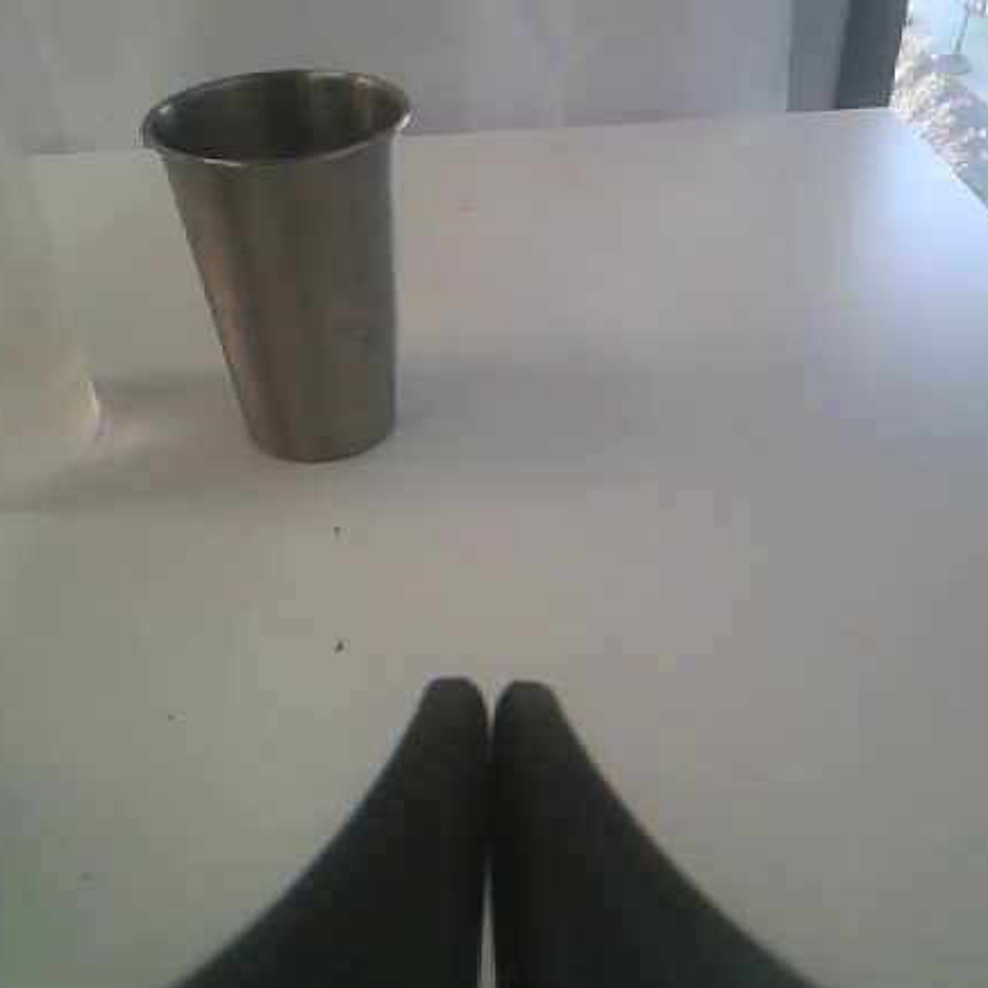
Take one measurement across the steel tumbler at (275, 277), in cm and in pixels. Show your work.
Real span ≈ 14.2 cm
Edge pixels: (275, 71), (275, 457)
Span in the image = 457 - 71 = 386 px
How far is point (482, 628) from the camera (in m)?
0.351
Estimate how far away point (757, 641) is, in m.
0.340
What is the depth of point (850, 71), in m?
0.819
